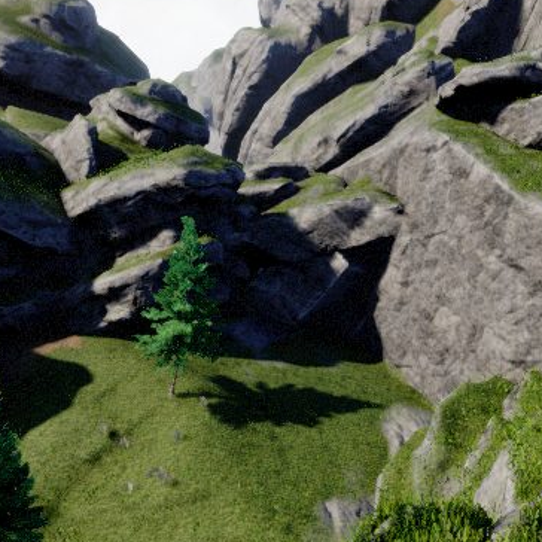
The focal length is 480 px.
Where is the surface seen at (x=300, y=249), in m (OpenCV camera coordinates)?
(2.41, -1.86, 37.15)

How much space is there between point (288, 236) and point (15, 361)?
19550mm

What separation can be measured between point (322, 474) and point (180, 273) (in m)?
12.9

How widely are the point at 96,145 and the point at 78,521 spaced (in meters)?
24.9

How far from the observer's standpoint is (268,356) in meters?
35.8

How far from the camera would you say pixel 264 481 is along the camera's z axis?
24.7 metres

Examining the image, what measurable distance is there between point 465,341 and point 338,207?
13.1m

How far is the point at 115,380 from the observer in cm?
3107

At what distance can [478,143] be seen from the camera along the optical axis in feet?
99.1

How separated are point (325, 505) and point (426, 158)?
71.9 ft

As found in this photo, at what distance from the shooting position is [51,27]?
52.9 metres

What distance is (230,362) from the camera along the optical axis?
3432 cm

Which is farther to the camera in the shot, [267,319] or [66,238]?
[267,319]

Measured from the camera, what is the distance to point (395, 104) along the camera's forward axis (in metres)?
44.8

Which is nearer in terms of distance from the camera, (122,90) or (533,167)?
(533,167)

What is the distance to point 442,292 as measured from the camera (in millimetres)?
31378

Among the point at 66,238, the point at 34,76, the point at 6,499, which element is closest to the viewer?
the point at 6,499

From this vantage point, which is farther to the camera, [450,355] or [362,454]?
[450,355]

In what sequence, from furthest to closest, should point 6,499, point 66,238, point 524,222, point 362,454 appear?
1. point 66,238
2. point 362,454
3. point 524,222
4. point 6,499

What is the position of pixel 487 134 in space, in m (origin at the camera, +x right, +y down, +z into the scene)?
(15.34, -9.66, 31.41)

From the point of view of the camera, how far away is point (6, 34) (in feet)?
159

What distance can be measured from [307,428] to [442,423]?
868 cm

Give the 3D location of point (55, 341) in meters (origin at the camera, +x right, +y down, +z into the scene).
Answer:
(-14.11, 4.43, 34.14)
